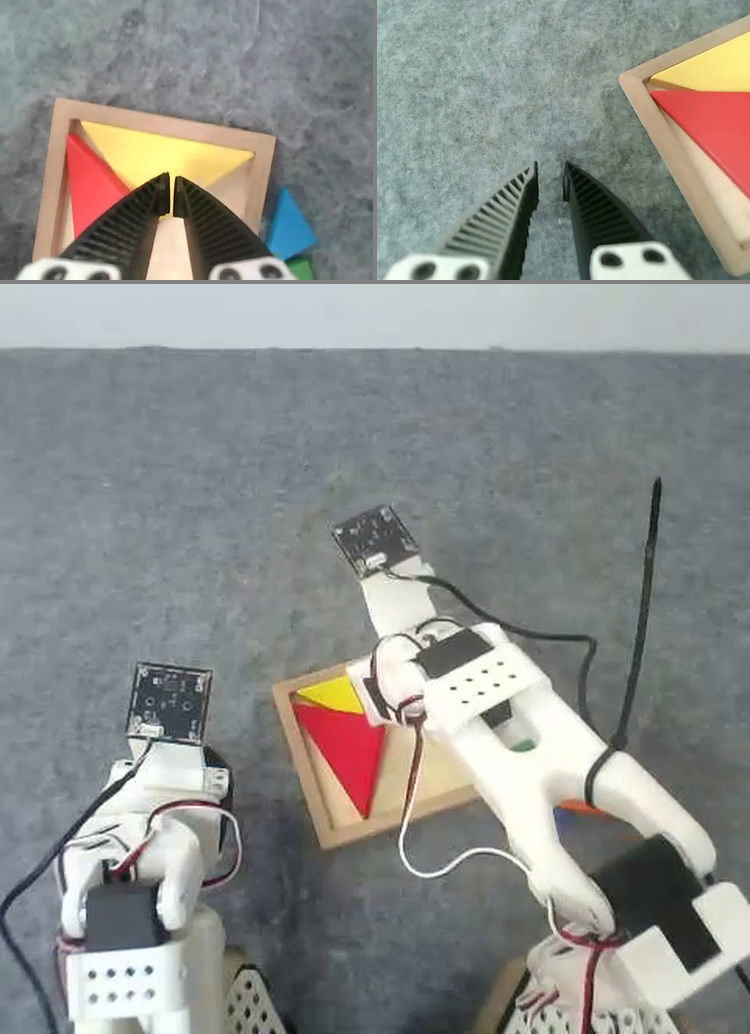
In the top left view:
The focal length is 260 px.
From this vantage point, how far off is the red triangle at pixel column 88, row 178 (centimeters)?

15 centimeters.

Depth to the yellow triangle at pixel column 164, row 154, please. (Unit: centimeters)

14 centimeters.

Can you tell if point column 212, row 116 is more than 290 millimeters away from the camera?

No.

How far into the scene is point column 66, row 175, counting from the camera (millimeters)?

150 millimeters.

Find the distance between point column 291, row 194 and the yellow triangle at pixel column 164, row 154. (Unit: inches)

3 inches.

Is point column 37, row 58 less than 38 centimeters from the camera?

Yes.

